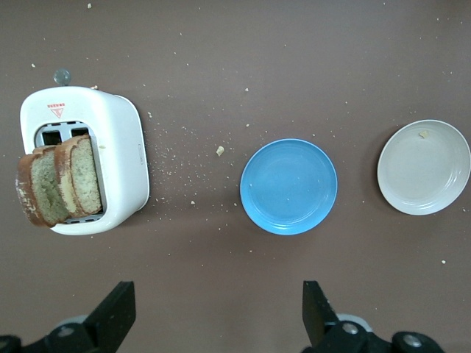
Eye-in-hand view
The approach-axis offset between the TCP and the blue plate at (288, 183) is 43.1 cm.
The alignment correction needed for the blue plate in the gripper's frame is 11.5 cm right and 1.7 cm up.
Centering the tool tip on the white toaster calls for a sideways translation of 24.9 cm left.
